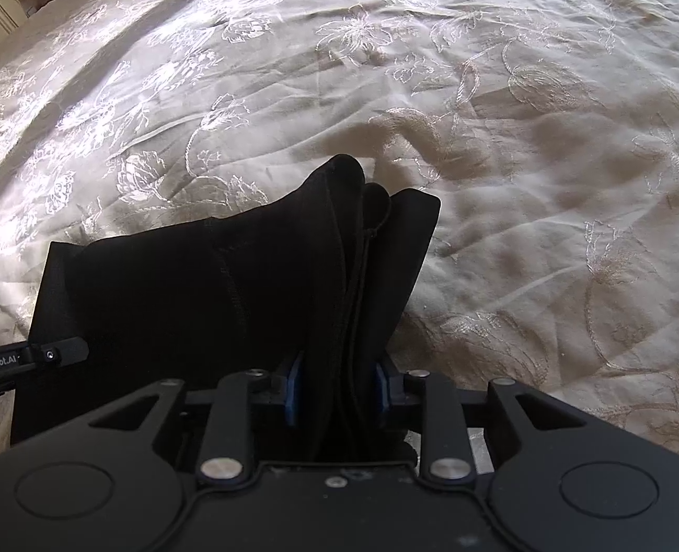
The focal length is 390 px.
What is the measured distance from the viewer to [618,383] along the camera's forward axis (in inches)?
5.47

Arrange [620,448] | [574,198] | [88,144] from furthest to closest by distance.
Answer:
[88,144] > [574,198] > [620,448]

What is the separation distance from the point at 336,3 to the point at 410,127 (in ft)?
0.61

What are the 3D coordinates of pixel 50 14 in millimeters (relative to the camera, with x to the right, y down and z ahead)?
(-831, -737, 686)

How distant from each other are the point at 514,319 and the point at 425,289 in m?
0.05

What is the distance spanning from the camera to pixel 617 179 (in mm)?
177

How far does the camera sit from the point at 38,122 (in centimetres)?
43.0

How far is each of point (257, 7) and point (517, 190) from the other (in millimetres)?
341

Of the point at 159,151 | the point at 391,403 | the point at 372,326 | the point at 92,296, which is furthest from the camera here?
the point at 159,151

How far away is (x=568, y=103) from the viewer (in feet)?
0.66

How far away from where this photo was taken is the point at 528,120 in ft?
0.68

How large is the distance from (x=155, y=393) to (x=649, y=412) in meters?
0.19

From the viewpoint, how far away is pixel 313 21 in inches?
11.72

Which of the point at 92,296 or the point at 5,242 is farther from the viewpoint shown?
the point at 5,242

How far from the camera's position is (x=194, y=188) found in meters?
0.25

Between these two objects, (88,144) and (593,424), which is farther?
(88,144)

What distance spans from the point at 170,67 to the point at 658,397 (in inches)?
18.87

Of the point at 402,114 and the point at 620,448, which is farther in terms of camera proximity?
the point at 402,114

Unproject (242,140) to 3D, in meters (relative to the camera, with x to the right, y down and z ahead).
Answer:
(-0.069, -0.095, 0.259)

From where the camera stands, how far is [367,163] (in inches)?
8.98

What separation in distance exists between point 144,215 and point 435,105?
0.716 feet

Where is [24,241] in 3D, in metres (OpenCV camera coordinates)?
(-0.323, -0.032, 0.303)

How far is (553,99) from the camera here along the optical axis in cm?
20.5
